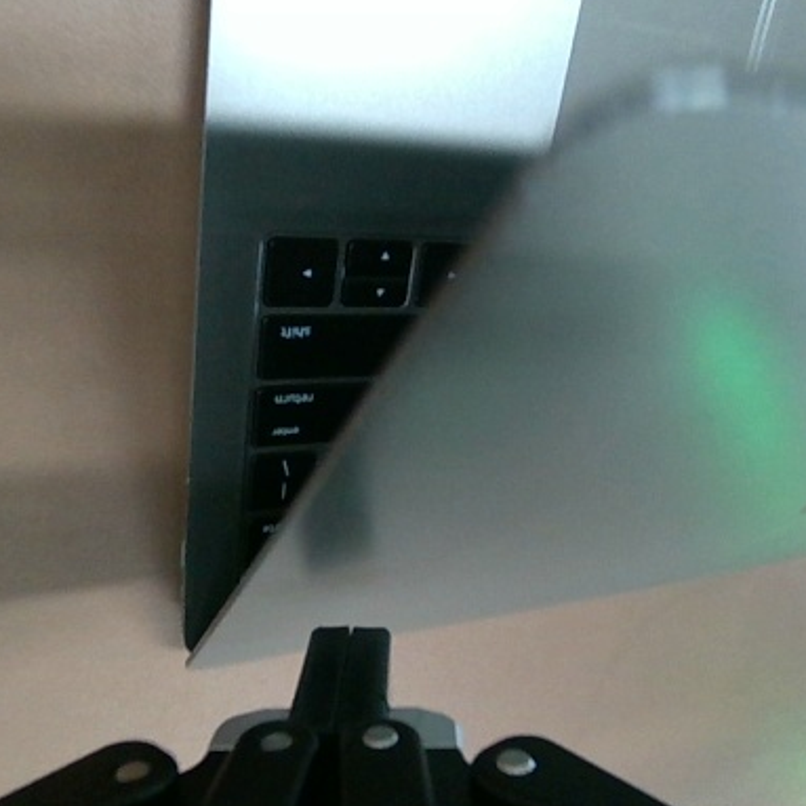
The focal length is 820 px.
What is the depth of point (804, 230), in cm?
23.8
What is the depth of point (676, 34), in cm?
20.2
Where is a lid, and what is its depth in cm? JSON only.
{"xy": [733, 379], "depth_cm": 25.4}
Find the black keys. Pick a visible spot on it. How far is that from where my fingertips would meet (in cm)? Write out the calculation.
Where the fingertips would meet: at (351, 675), depth: about 16.4 cm
Black keys: at (333, 358), depth: about 20.1 cm
Forward = object depth - fingertip depth = 20.1 - 16.4 = 3.7 cm
Right of the fingertips: about -0.7 cm
Down from the fingertips: about -6.4 cm
Total distance = sqrt(forward^2 + right^2 + down^2) = sqrt(3.7^2 + (-0.7)^2 + (-6.4)^2) = 7.4 cm
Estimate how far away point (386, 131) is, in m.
0.183
